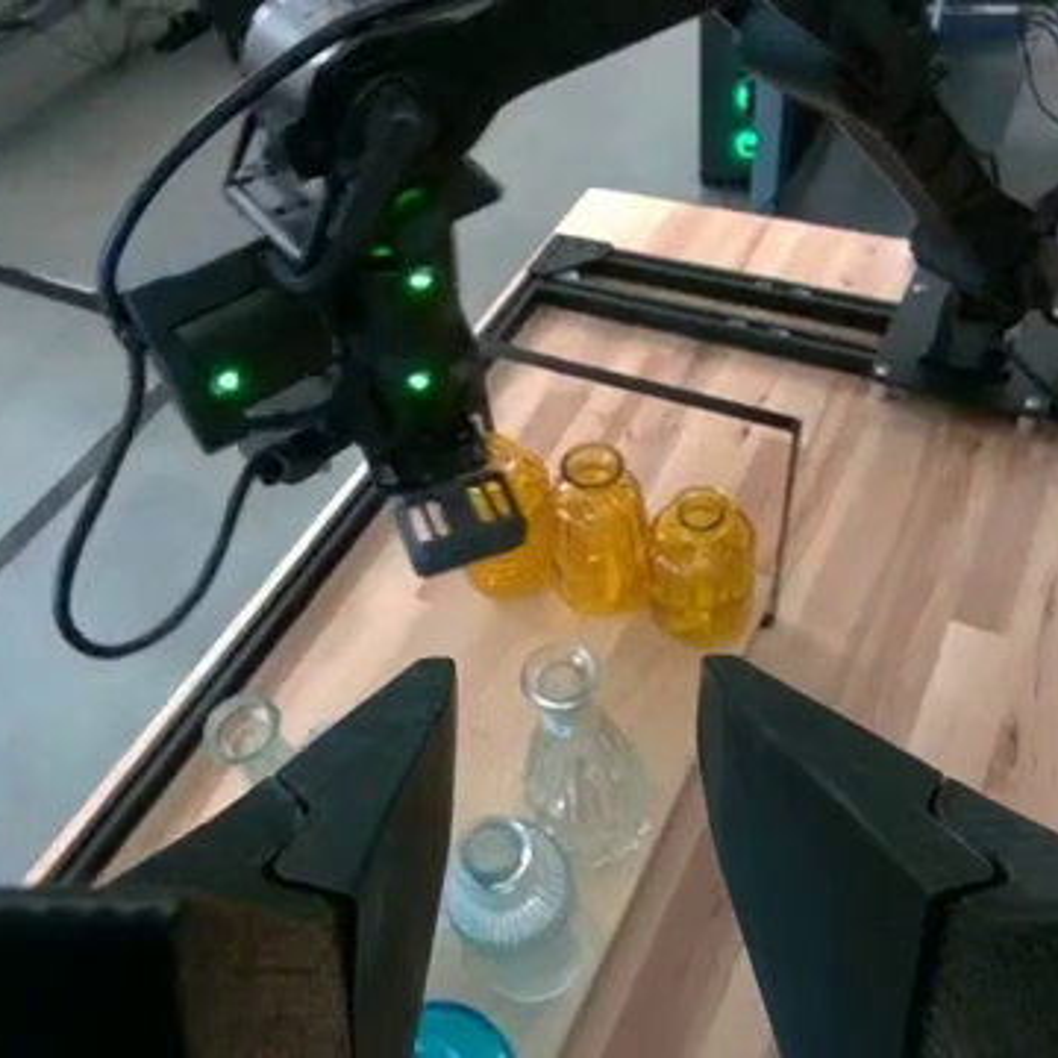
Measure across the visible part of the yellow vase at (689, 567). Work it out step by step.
Physical size ≈ 5.8 cm
Edges: (650, 567), (753, 567)
Apparent size = 753 − 650 = 103 px
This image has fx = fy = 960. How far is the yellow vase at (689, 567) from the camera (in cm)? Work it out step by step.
Distance from the camera = focal length × physical size / apparent size = 960 × 5.8 / 103 = 54.1 cm
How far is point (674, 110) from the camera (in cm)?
273.2
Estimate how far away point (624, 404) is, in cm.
78.1
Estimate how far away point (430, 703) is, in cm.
9.1
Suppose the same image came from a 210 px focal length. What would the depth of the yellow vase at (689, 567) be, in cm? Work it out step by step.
Distance from the camera = focal length × physical size / apparent size = 210 × 5.8 / 103 = 11.8 cm
